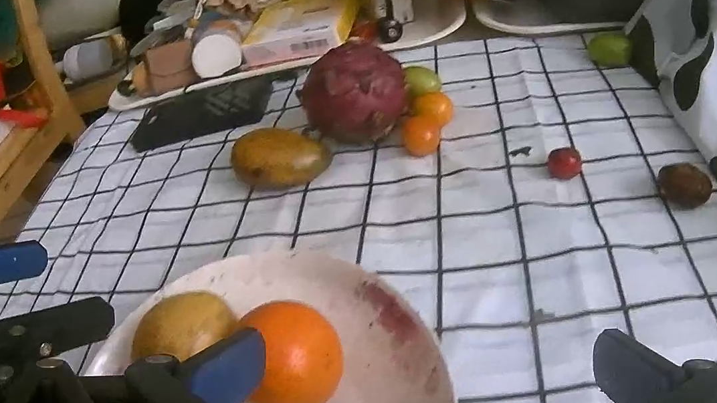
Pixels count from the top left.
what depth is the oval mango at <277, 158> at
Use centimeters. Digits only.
33.3

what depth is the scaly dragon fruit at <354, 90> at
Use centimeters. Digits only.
33.1

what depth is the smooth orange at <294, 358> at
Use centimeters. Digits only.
19.5

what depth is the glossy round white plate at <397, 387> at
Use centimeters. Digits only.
21.8

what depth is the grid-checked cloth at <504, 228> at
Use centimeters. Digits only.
29.2

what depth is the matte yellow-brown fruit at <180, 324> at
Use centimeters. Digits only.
20.5

